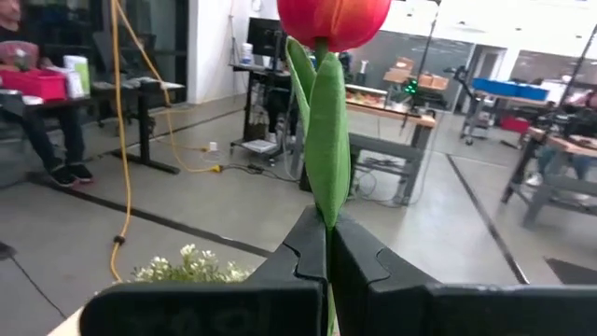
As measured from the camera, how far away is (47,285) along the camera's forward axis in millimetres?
1451

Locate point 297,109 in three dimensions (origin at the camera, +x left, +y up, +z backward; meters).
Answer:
(0.034, 0.627, -3.120)

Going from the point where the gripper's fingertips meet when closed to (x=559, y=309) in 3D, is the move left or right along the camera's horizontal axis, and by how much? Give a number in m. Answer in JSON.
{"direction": "right", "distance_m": 0.021}

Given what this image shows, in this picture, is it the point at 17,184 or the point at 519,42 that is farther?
the point at 519,42

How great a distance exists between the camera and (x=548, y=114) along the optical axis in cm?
280.3

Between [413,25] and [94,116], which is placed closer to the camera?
[94,116]

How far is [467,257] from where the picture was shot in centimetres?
221.7

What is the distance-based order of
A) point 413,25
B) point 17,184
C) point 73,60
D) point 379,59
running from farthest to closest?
1. point 379,59
2. point 413,25
3. point 17,184
4. point 73,60

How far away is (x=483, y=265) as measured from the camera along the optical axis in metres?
2.147

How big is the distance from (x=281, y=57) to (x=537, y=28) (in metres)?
3.897

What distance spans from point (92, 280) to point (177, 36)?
14.275 feet

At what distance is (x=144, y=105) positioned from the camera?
2577 mm

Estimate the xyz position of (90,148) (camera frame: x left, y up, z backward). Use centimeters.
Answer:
(205.2, 21.1, -291.8)

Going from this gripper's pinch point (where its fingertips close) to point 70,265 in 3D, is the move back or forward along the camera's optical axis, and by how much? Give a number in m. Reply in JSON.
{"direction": "forward", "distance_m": 1.473}

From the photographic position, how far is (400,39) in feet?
14.231

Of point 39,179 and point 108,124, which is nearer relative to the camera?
point 39,179

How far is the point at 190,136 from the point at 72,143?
1.532 metres

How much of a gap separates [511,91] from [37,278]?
18.877 feet

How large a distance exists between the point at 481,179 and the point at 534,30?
7.815 feet

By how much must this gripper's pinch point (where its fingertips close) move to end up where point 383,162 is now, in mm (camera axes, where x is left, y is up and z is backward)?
(-843, 98, -2980)

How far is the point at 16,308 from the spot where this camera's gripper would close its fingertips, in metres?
1.836

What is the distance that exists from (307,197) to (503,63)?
4.062 metres

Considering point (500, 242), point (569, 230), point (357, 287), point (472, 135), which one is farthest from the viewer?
point (472, 135)

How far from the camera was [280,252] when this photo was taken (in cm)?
7.1

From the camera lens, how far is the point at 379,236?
2.312 meters

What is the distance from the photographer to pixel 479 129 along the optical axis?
5451 mm

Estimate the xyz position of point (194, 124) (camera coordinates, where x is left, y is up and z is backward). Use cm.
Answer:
(146.6, 63.6, -417.5)
